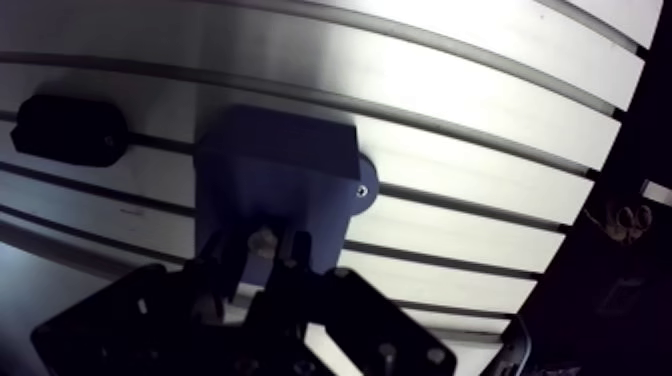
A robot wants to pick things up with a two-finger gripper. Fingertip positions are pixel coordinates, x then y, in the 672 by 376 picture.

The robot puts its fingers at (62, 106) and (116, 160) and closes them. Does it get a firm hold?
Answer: No

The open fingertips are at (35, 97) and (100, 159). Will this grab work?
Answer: No

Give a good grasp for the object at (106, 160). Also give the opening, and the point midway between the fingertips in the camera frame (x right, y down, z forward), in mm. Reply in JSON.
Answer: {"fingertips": [[68, 85], [73, 169]], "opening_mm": 66, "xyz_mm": [-187, -50, 224]}

